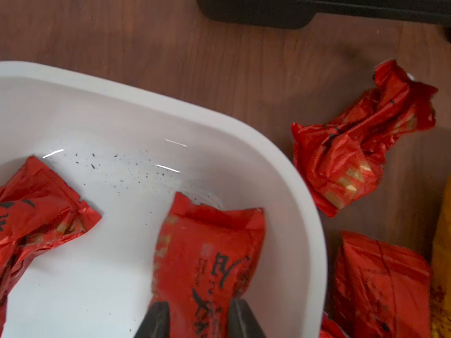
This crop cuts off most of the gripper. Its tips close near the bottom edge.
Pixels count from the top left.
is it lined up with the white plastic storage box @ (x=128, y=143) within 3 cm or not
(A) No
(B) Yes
A
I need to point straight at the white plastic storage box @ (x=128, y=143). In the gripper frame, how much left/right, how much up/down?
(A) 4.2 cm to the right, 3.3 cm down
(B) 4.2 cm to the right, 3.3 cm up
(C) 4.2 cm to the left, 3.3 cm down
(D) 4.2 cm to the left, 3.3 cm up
D
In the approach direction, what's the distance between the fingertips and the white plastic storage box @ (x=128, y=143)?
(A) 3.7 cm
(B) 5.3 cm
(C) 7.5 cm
C
